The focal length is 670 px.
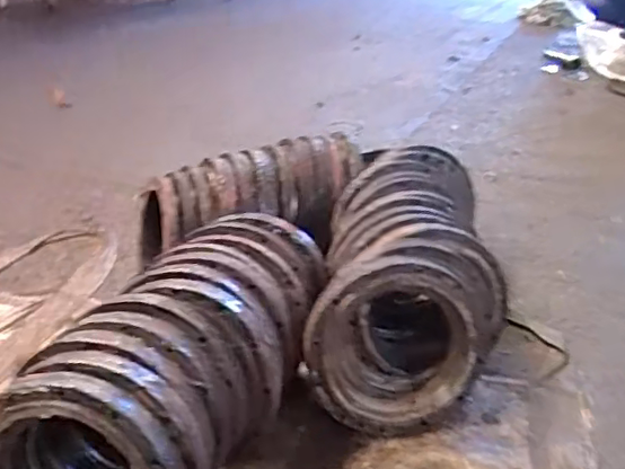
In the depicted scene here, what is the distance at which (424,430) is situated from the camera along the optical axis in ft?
3.009

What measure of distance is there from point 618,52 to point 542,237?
2.874 feet

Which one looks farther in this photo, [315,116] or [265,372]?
[315,116]

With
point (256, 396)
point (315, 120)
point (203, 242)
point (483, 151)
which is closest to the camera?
point (256, 396)

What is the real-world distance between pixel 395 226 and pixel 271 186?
0.269 metres

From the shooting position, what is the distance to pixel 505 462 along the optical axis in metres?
0.860

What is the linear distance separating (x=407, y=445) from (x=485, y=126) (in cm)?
114.2

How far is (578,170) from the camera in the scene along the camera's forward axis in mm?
1592

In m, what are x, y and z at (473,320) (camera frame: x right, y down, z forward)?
(0.210, 0.113, 0.872)

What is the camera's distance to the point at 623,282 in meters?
1.200

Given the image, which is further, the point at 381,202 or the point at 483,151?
the point at 483,151

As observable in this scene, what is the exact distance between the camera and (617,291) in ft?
3.871

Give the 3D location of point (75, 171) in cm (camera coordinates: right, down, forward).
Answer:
(-59.1, -15.6, 165.9)

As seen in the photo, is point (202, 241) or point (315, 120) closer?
point (202, 241)

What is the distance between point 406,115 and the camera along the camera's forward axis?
192.0 centimetres

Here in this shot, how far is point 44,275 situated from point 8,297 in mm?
87

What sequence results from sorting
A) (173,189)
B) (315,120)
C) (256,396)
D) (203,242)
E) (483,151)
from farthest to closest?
(315,120)
(483,151)
(173,189)
(203,242)
(256,396)

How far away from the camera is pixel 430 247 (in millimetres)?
894

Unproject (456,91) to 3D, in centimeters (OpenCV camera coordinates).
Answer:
(44.1, -43.8, 204.5)

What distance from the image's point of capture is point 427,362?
3.281 ft

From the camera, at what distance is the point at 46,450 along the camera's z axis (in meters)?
0.757

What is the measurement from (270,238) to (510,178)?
0.841m

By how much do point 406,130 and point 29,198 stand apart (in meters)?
0.984
